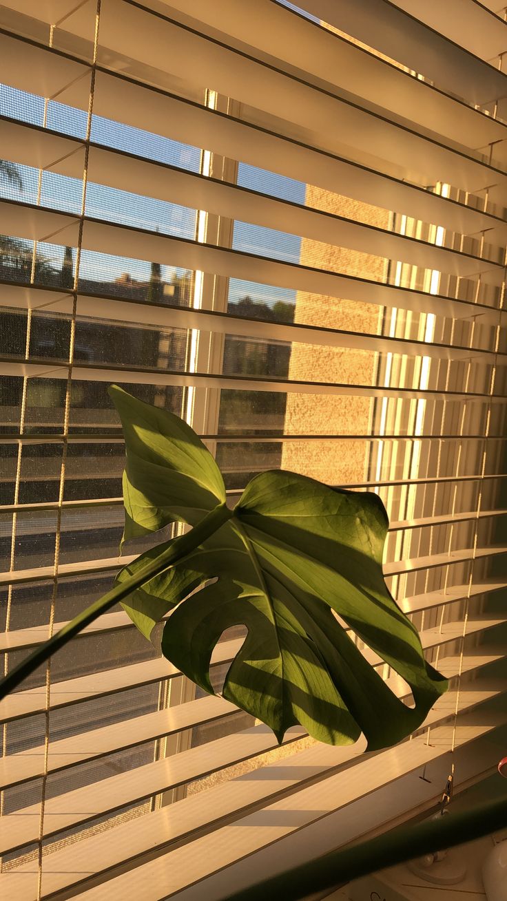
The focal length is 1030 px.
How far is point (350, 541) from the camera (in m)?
0.605
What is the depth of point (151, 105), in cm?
75.8
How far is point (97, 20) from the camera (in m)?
0.717
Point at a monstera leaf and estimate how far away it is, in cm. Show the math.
Pixel: (273, 589)
Edge pixels: (110, 389), (410, 729)
Size in the image = √((410 - 110)² + (729 - 389)²) = 453 px
Actual size ≈ 30.0 cm
Depth = focal length · actual size / size in the image = 1030 · 30.0 / 453 = 68.2 cm
